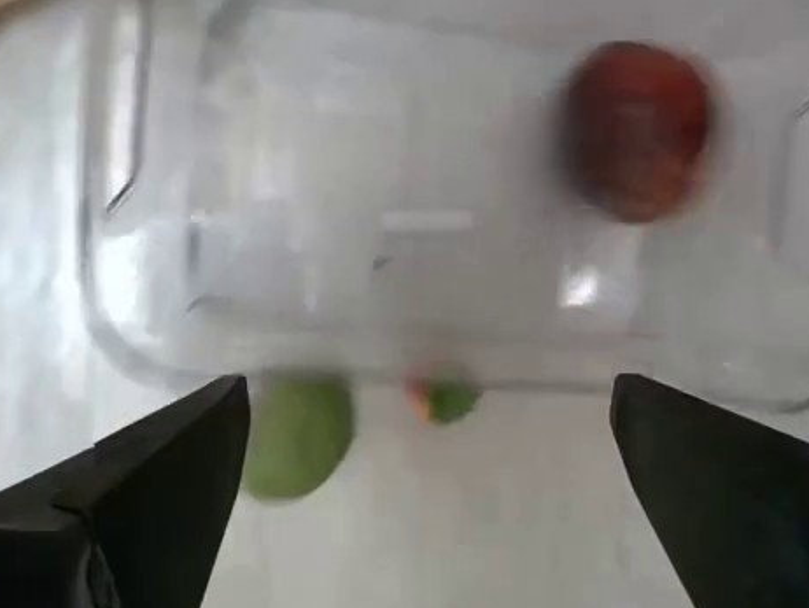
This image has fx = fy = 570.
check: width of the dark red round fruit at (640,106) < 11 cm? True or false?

True.

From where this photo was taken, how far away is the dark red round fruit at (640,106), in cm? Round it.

24 cm.

